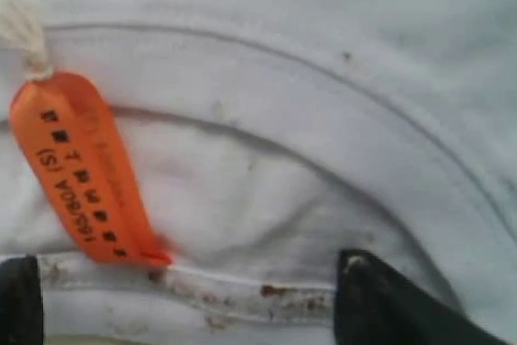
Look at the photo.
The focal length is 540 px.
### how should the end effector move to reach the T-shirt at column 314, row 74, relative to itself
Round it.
0.02m right, 0.05m up, 0.01m forward.

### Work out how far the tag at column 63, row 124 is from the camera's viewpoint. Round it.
0.11m.

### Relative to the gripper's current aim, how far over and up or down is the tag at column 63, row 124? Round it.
0.03m left, 0.04m up.

